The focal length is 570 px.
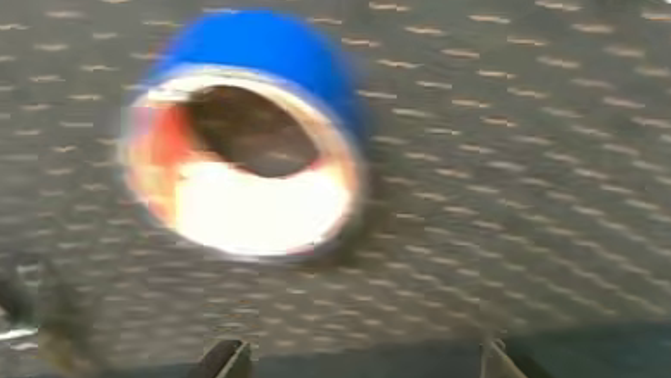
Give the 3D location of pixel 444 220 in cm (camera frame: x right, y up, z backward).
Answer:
(5.7, -1.6, -29.2)

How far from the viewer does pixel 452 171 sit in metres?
0.268

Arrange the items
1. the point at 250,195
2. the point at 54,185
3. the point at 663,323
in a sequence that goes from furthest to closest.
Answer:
the point at 663,323
the point at 54,185
the point at 250,195

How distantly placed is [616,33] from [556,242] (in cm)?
12.3

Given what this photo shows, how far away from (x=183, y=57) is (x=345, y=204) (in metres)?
0.079

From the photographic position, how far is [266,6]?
0.218 metres

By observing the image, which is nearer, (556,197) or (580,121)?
(580,121)

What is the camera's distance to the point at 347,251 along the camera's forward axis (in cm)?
31.9

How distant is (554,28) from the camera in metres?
0.213

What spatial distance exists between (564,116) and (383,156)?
8.3 cm

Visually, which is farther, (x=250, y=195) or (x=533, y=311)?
(x=533, y=311)

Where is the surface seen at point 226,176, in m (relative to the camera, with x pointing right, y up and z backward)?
(-0.050, 0.006, -0.269)

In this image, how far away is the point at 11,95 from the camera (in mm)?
266

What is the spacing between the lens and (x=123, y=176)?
295mm

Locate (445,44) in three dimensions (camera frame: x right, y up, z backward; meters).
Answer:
(0.044, 0.058, -0.223)

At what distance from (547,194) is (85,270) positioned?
270 mm

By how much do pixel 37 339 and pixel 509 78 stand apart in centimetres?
32.8

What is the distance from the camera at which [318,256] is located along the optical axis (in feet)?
1.061

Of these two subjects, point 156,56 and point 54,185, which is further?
point 54,185

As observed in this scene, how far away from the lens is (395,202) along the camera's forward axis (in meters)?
0.287

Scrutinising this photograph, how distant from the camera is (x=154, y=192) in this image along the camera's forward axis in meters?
0.232

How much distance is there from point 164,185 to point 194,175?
19mm

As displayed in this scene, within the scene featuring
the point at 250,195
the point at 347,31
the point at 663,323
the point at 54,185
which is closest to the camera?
the point at 347,31
